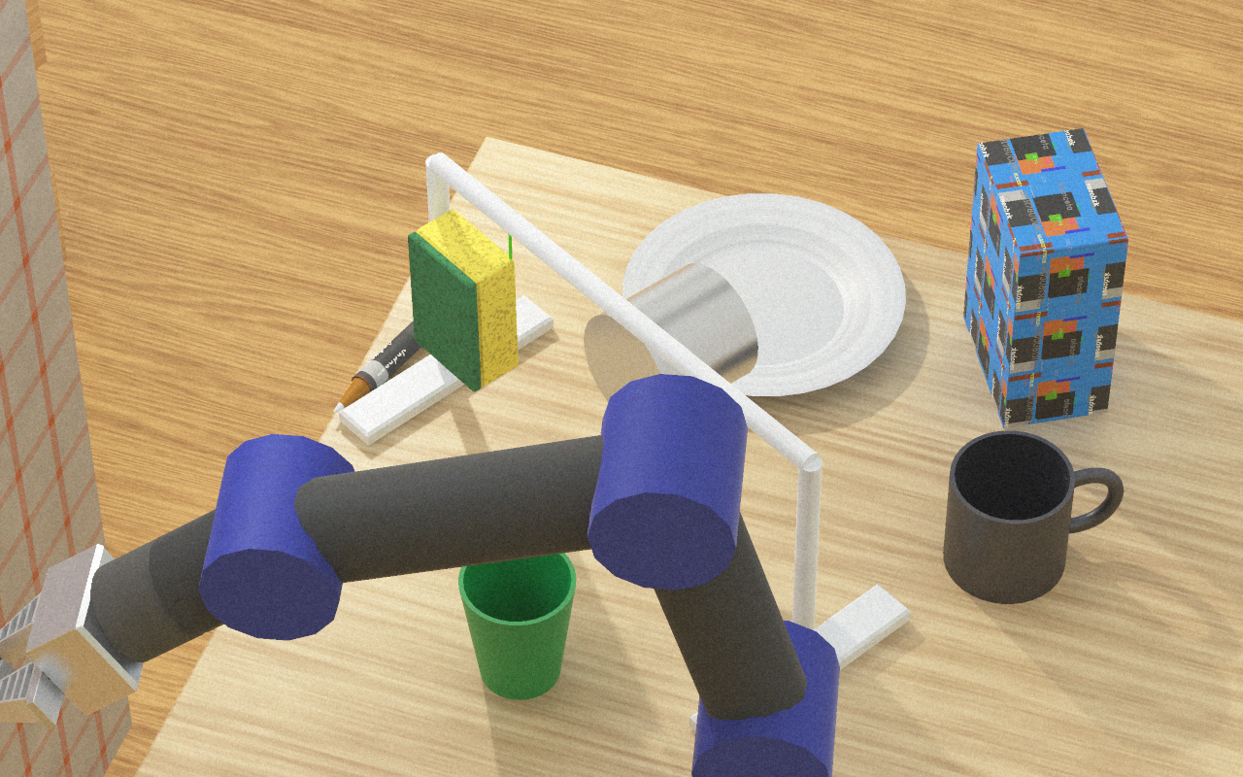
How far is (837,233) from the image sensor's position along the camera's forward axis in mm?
2765

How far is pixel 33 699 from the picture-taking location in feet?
7.532

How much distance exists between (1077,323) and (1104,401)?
8.2 centimetres

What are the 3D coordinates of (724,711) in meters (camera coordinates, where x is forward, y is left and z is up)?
(2.278, -0.058, -0.181)

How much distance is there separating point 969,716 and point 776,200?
449mm

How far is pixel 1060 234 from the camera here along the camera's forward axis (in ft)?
8.380

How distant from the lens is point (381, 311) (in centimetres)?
389.2

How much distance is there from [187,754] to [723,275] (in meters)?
0.524

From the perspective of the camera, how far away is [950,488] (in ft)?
8.303

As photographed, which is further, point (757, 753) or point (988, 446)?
point (988, 446)

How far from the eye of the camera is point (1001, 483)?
2.588m

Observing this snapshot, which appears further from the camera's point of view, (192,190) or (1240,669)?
(192,190)

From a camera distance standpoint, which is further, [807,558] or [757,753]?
[807,558]

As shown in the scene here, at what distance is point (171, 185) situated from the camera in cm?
401.0

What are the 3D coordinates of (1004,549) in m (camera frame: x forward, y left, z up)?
(2.521, -0.237, -0.100)

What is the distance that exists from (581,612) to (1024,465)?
295 millimetres

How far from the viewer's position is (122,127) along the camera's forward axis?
13.346 ft

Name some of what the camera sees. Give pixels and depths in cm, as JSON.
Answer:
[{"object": "cup", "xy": [519, 621], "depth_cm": 252.9}, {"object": "marker", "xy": [381, 367], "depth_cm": 267.9}]
